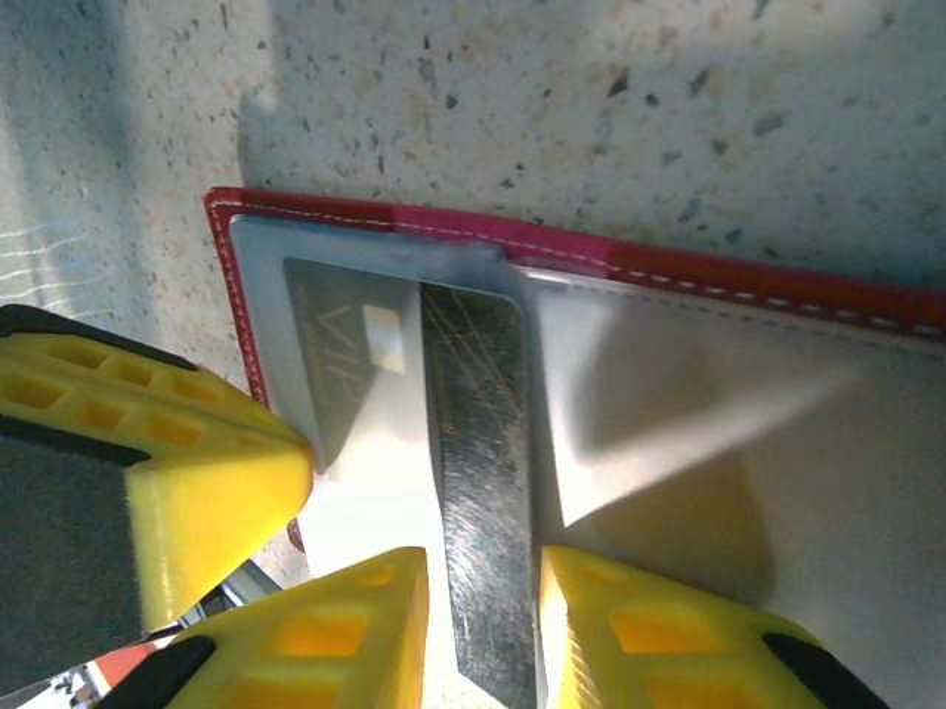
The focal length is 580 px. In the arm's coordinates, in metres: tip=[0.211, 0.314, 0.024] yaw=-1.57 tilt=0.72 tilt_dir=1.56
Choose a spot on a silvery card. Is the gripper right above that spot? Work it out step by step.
Silvery card: at (343, 355)
Going straight down, the gripper lands at: (504, 557)
Gap right in the picture ≈ -0.036 m
Gap up in the picture ≈ 0.027 m
Picture right, in the arm's axes = (cos(yaw), sin(yaw)) = (cos(-1.57), sin(-1.57)) = (0.001, -1.000)
Picture up, in the arm's axes = (-sin(yaw), cos(yaw)) = (1.000, 0.001)
Move = gap right × picture right + gap up × picture up = -0.036 × (0.001, -1.000) + 0.027 × (1.000, 0.001) = (0.027, 0.036) m
Goal = tip + move = (0.211, 0.314) + (0.027, 0.036) = (0.238, 0.350) m
Length of the move = √(0.027² + 0.036²) = 0.045 m
Lined up (within 0.02 m)? 0.045 ≥ 0.02, so no
